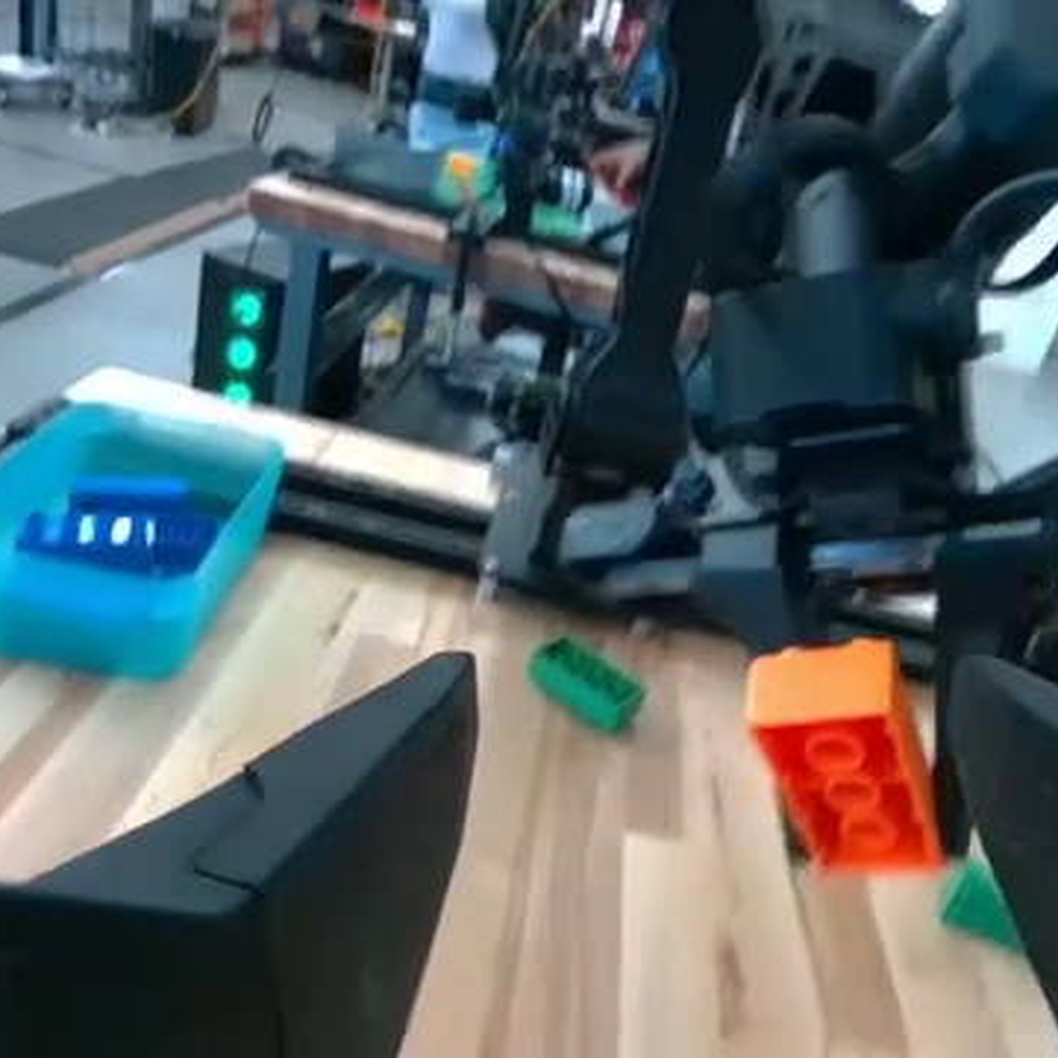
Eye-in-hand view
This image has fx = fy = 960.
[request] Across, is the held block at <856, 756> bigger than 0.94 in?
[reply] yep
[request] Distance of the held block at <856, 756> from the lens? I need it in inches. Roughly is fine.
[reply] around 8 in
